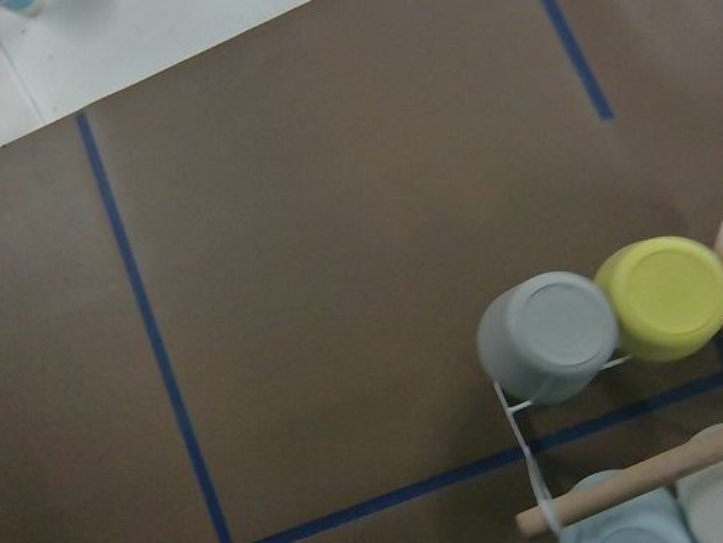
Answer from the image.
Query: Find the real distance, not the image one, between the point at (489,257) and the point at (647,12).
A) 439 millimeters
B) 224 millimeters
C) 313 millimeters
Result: B
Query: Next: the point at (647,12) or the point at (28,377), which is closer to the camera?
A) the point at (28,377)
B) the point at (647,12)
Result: B
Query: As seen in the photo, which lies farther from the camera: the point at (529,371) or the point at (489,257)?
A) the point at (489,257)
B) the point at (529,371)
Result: A
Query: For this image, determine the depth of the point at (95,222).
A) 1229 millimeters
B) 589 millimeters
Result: B
